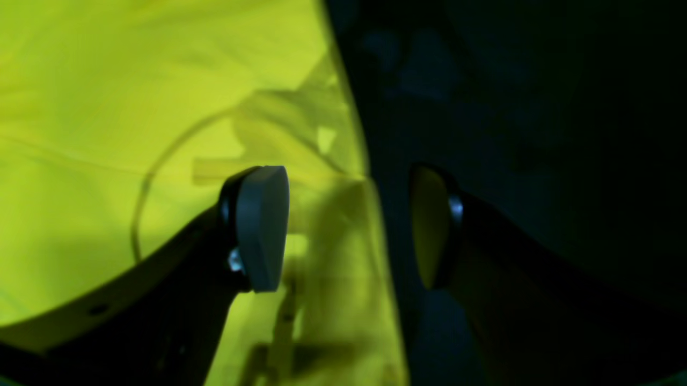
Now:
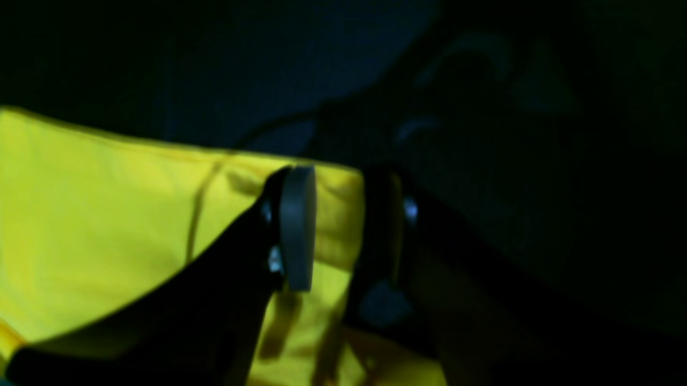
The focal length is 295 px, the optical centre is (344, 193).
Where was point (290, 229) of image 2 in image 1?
on the gripper
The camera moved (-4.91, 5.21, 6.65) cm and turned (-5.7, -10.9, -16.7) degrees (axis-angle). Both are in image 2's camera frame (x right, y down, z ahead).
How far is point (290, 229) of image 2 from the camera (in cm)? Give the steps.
In image 1: it moves with the camera, so can't triangulate
Depth by eye: about 8.4 cm
